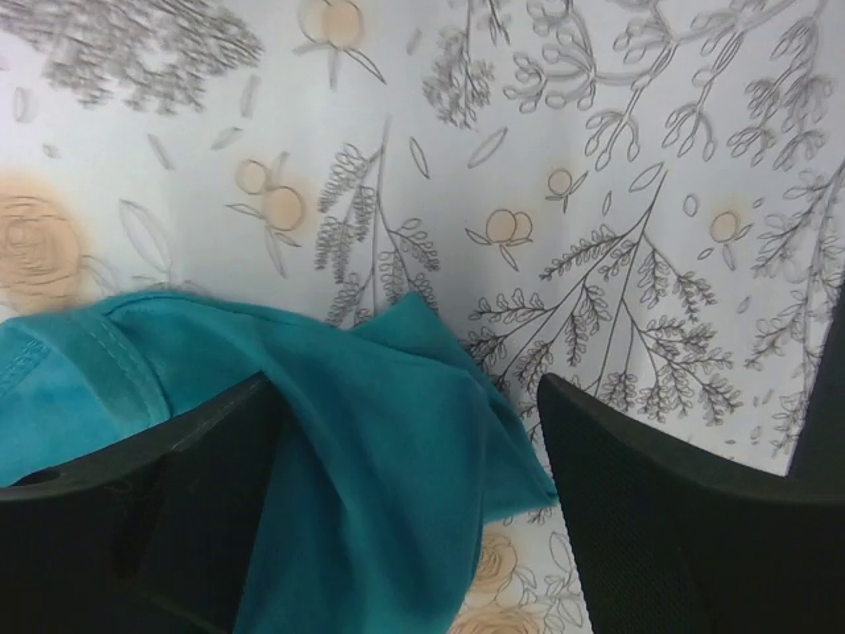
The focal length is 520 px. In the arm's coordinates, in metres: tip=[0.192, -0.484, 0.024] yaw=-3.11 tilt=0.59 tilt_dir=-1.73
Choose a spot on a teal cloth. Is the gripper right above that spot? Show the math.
Teal cloth: pixel (405, 455)
Spot straight below the gripper: (407, 384)
Gap right in the image: about -0.002 m
Gap up in the image: about -0.013 m
Image right, in the arm's axes = (cos(yaw), sin(yaw)) = (cos(-3.11), sin(-3.11)) = (-1.000, -0.032)
Image up, in the arm's axes = (-sin(yaw), cos(yaw)) = (0.032, -1.000)
Move = gap right * image right + gap up * image up = -0.002 * (-1.000, -0.032) + (-0.013) * (0.032, -1.000) = (0.002, 0.013) m
New position = tip + move = (0.192, -0.484) + (0.002, 0.013) = (0.194, -0.471) m
Distance to move = sqrt(0.002^2 + 0.013^2) = 0.013 m
Lined up (within 0.02 m)? 0.013 < 0.02, so yes
